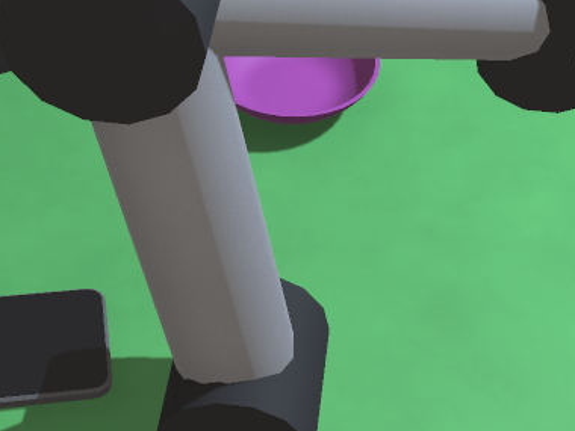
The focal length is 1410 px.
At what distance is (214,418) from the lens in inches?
22.83

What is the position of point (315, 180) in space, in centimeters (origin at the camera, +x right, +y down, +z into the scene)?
(1.8, -2.2, 89.3)

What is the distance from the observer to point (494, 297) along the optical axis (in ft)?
2.720

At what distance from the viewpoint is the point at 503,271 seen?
844 millimetres

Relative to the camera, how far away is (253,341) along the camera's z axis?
56.9 cm

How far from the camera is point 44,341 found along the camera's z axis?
782 mm

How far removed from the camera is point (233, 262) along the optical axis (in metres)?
0.538

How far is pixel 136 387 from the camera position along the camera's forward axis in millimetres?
772

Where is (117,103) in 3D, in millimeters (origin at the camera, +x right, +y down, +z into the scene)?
(-56, -37, 465)

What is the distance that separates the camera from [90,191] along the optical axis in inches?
34.58

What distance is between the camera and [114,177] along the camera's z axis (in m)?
0.515
